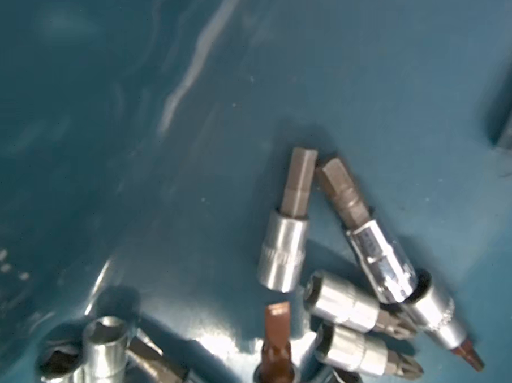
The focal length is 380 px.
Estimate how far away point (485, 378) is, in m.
0.117
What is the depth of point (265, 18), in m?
0.083
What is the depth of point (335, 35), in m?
0.086
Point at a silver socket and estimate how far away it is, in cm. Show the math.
Position in the image: (287, 231)
Edges: (274, 290), (291, 217)
Span in pixels = sqrt((291 - 274)^2 + (290 - 217)^2) = 75 px
True span ≈ 1.9 cm
Distance = focal length * true span / span in pixels = 380 * 1.9 / 75 = 9.6 cm
